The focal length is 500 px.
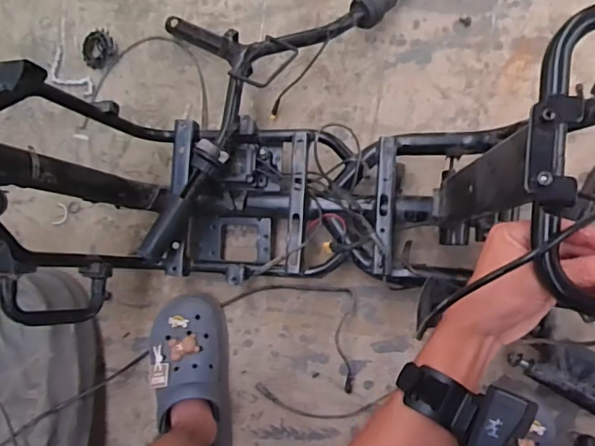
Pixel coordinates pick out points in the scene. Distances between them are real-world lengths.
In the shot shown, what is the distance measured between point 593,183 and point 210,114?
580 mm

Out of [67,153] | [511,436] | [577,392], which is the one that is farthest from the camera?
[67,153]

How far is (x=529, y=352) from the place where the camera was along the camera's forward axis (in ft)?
2.356

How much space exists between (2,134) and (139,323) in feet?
1.239

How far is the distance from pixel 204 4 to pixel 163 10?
6.8 cm

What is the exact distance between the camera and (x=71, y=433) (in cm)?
65.1

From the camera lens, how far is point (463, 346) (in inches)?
15.45

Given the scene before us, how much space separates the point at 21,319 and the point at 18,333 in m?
0.141

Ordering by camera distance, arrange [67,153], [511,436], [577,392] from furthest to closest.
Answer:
[67,153]
[577,392]
[511,436]

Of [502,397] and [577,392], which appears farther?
[577,392]

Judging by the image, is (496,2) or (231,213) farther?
(496,2)

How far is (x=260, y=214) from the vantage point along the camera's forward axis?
2.451 ft

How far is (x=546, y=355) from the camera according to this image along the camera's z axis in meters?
0.696

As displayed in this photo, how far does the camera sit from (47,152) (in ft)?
2.609

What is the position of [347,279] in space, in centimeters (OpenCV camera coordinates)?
(7.5, 8.7, 75.8)

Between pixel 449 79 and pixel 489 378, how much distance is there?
1.524 ft

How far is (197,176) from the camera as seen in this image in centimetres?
68.7

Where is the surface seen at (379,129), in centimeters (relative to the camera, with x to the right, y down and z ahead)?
(12.8, -14.5, 80.5)

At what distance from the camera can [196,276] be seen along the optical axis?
76.4 centimetres

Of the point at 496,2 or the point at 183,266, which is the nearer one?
the point at 183,266

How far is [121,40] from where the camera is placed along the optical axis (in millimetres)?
833

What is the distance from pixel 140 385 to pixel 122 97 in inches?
17.92

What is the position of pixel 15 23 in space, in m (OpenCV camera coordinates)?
(-0.467, -0.329, 0.835)
